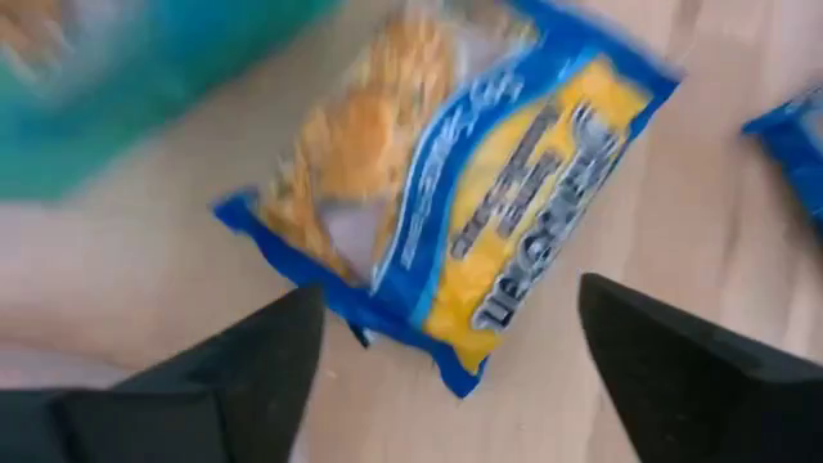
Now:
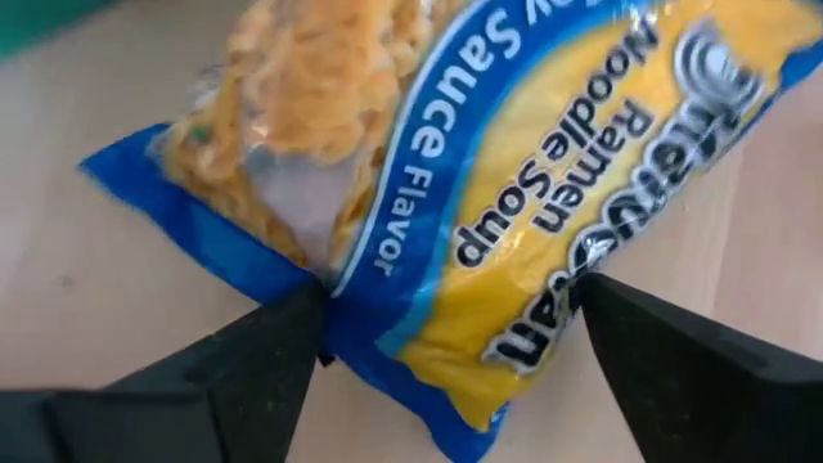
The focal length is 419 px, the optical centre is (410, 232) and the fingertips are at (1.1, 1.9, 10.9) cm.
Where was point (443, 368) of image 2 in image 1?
[448, 331]
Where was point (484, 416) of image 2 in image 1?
[475, 363]
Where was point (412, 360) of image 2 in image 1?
[429, 326]
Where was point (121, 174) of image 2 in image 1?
[233, 218]
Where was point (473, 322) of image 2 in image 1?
[464, 298]
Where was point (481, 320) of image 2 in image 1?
[468, 297]
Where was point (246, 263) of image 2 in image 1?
[313, 279]
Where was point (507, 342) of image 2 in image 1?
[487, 311]
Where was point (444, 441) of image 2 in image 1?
[450, 381]
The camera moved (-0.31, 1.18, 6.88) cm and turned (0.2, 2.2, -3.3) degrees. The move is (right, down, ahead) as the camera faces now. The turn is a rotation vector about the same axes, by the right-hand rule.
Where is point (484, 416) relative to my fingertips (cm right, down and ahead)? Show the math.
In image 1: (475, 363)
Lens distortion: small
Corrected for the turn = (475, 363) rotated by (-0.2, -2.2, 3.3) degrees = (451, 367)
Disparity in y = 367 - 416 = -49 px
Pixels from centre = 367 - 232 = 135 px
Depth = (focal length * move down - pixels from centre * move ahead) / disparity = (419 * 1.18 - 135 * 6.88) / (-49) = (494.42 - 928.8) / (-49) = -434.38 / (-49) = 8.9 cm
Right of the camera = (x - centre x) * depth / focal length = (484 - 410) * 8.9 / 419 = 1.6 cm
Down from the camera = (y - centre y) * depth / focal length = (416 - 232) * 8.9 / 419 = 3.9 cm
From the fingertips = (right, down, depth) - fingertips = (1.6, 3.9, 8.9) - (1.1, 1.9, 10.9) = (0.5, 2.0, -2.0) cm
Is that point where the fingertips would close? maybe
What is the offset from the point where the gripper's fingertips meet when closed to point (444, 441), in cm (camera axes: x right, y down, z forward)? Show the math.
In image 1: (450, 381)
Lens distortion: small
Corrected for the turn = (450, 381) rotated by (-0.2, -2.2, 3.3) degrees = (425, 384)
Disparity in y = 384 - 441 = -57 px
Pixels from centre = 384 - 232 = 152 px
Depth = (focal length * move down - pixels from centre * move ahead) / disparity = (419 * 1.18 - 152 * 6.88) / (-57) = (494.42 - 1045.76) / (-57) = -551.34 / (-57) = 9.7 cm
Right of the camera = (x - centre x) * depth / focal length = (444 - 410) * 9.7 / 419 = 0.8 cm
Down from the camera = (y - centre y) * depth / focal length = (441 - 232) * 9.7 / 419 = 4.8 cm
From the fingertips = (right, down, depth) - fingertips = (0.8, 4.8, 9.7) - (1.1, 1.9, 10.9) = (-0.3, 2.9, -1.2) cm
Is that point where the fingertips would close? no
